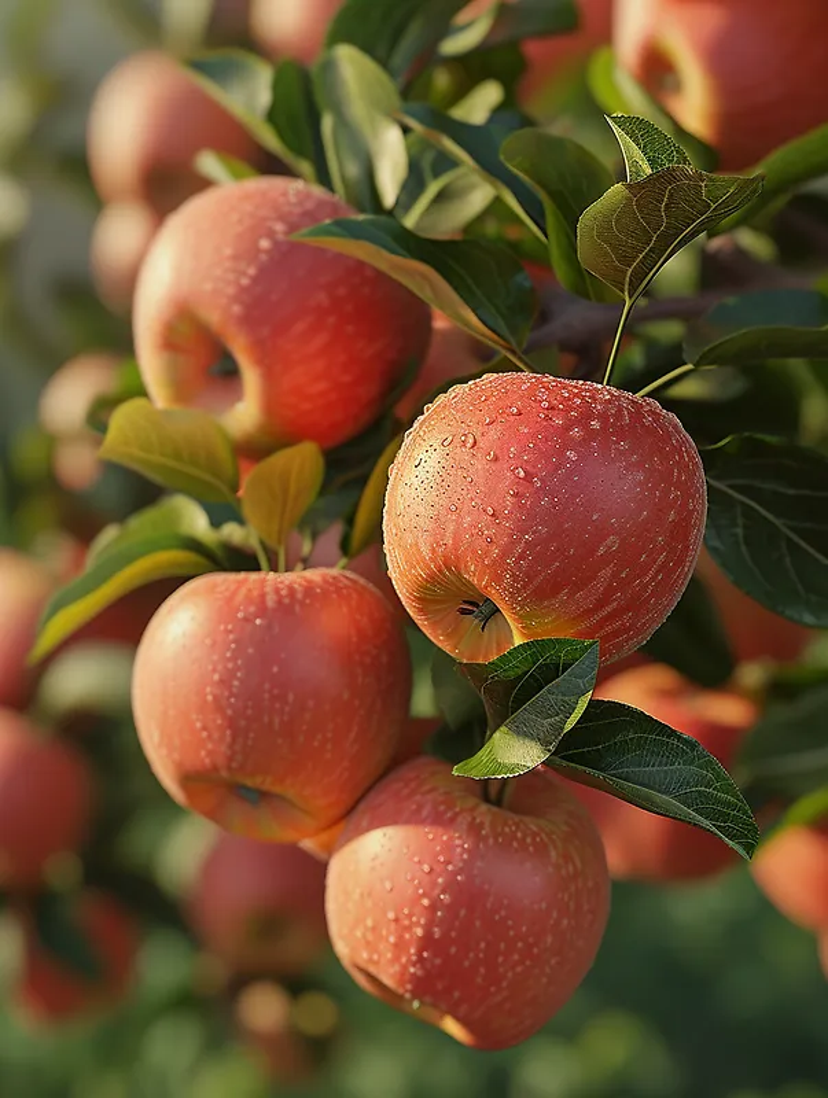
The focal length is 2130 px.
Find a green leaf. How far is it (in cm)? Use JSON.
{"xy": [441, 275], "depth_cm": 57.6}
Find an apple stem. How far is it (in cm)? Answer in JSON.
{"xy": [618, 339], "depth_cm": 52.1}
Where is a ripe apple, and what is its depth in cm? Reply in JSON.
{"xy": [541, 516], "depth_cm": 48.6}
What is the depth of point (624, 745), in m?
0.51
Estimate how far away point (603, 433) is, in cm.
49.5
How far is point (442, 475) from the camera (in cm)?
49.8
